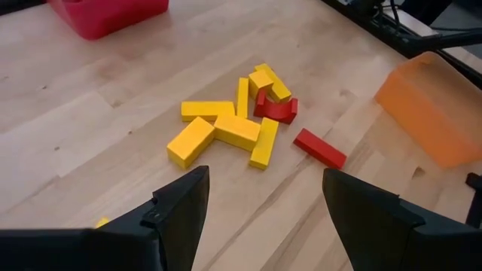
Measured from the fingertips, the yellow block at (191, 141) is 20.9 cm away.
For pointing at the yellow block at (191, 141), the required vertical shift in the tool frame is down.
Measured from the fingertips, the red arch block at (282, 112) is 27.6 cm away.
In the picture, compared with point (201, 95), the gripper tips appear lower.
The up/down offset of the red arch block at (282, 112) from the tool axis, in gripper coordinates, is 3.6 cm down.
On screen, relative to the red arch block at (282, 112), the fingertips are lower.
